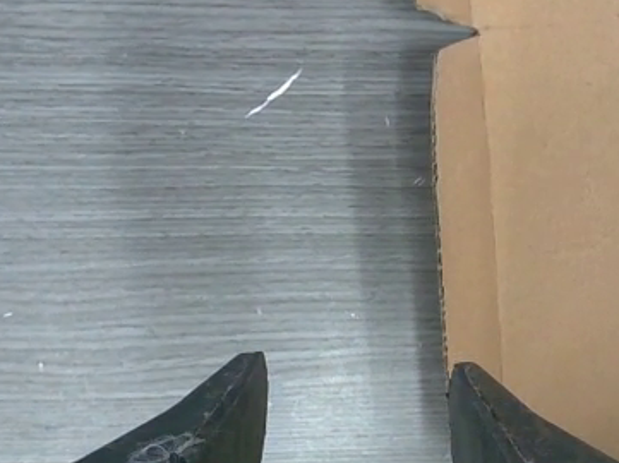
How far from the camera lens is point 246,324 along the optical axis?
0.841ft

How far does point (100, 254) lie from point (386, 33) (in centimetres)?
13.1

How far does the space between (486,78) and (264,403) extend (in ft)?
0.513

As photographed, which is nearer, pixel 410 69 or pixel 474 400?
pixel 474 400

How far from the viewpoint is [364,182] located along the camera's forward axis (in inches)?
9.92

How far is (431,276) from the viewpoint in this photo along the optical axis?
25.6 cm

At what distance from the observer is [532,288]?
0.257m

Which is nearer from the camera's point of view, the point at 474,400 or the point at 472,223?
the point at 474,400

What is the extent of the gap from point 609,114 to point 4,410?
0.255 metres

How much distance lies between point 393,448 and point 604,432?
0.291 ft

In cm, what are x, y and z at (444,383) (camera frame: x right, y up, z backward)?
(5.4, -6.0, -26.1)

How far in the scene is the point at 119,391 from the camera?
25.8 cm

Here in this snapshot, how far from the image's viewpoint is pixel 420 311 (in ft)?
0.845

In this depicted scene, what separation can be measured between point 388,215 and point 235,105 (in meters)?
0.068

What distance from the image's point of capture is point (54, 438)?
0.259 m

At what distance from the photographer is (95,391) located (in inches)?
10.15

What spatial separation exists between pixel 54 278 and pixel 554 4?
0.209 m

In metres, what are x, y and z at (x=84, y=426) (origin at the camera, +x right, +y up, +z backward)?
(-0.086, -0.075, -0.259)

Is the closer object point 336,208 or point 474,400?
point 474,400

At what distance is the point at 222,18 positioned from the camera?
0.804 feet

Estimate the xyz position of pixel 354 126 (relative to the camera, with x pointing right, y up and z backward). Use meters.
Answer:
(0.017, 0.038, -0.250)
